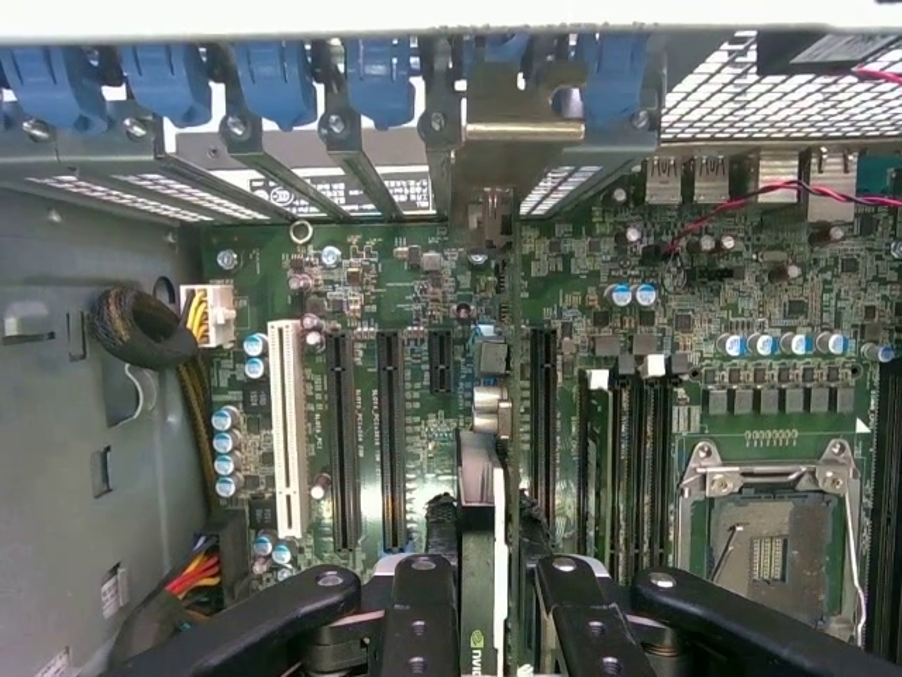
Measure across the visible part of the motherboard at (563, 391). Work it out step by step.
Real span ≈ 27.7 cm
Endpoints: (212, 359), (880, 420)
Span in pixels = sqrt((880 - 212)^2 + (420 - 359)^2) = 671 px
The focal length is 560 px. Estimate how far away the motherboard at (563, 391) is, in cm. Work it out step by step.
Depth = focal length * real span / span in pixels = 560 * 27.7 / 671 = 23.1 cm
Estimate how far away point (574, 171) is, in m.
0.132
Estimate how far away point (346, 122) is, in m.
0.111
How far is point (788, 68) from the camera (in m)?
0.091
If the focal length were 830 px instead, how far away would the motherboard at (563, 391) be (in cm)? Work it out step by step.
Depth = focal length * real span / span in pixels = 830 * 27.7 / 671 = 34.3 cm
